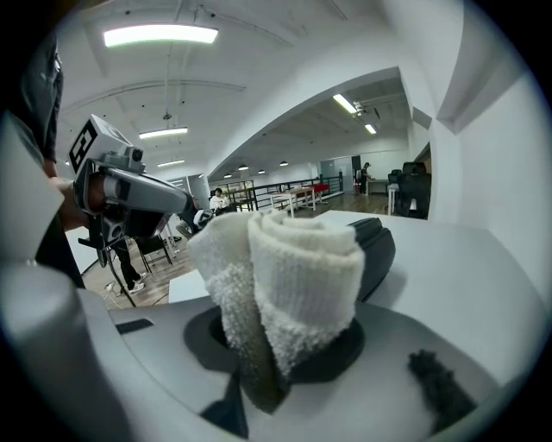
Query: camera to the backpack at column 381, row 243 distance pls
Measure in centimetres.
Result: The depth is 19.2cm.
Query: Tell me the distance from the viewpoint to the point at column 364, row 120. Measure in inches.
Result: Depth: 116.5in.
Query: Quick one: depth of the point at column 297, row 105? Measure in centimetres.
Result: It's about 152.2cm away.
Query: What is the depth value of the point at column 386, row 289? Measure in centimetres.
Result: It's about 21.0cm away.
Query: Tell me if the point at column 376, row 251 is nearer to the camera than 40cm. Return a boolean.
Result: True
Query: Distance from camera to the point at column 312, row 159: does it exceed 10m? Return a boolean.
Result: False
